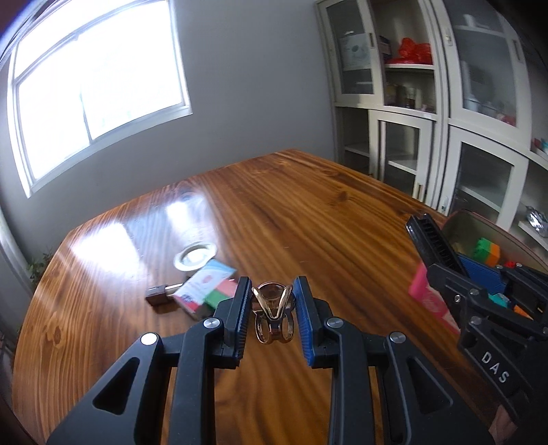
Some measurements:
What's the 3D distance the point at x=348, y=177 to the point at x=119, y=100 in cm? Roughly is fine. 132
Can you tell how far the point at x=119, y=100 is from the camera in cm? Roughly is fine. 84
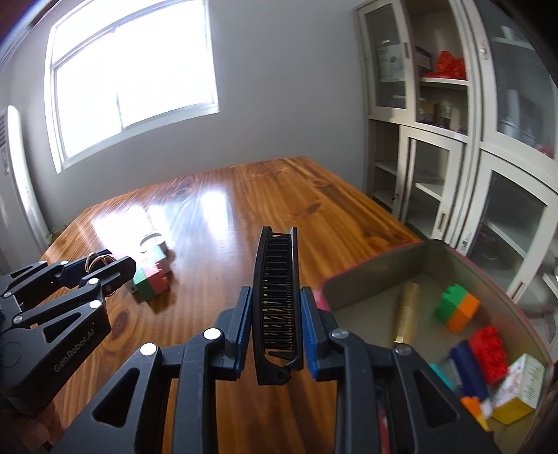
What's the 3D distance the point at x=389, y=359 to the point at x=292, y=93 in cm? Roughly is fine. 137
Can you tell how far the point at x=120, y=143 is from the camera in cm? Roughly is fine. 101
